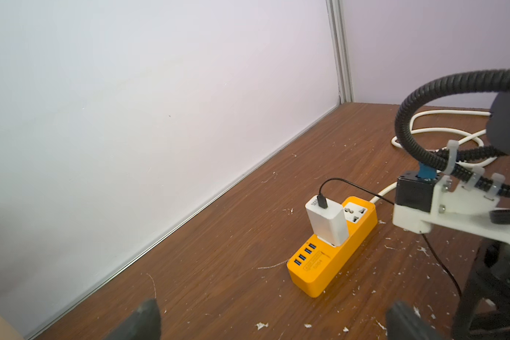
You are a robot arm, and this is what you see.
claw tip to the white charger near (327, 218) distance ... 23.8 cm
